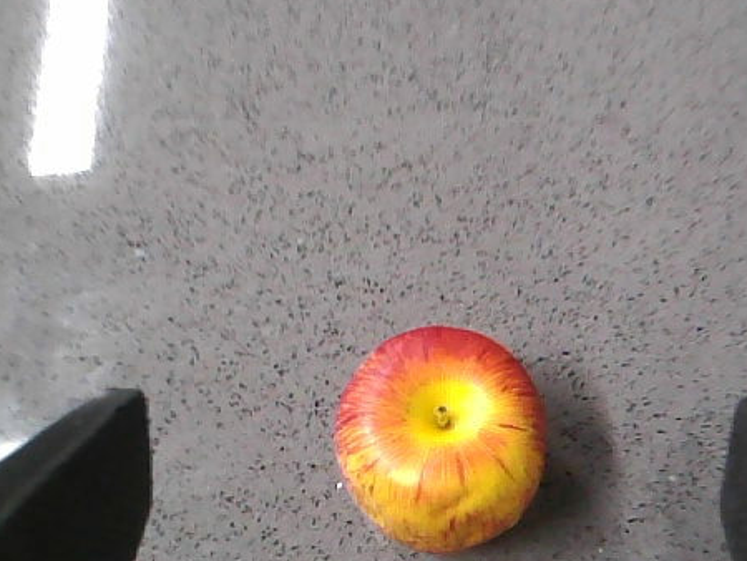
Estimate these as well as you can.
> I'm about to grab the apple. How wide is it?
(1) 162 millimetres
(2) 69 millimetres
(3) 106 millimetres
2
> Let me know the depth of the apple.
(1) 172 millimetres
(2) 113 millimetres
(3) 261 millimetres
3
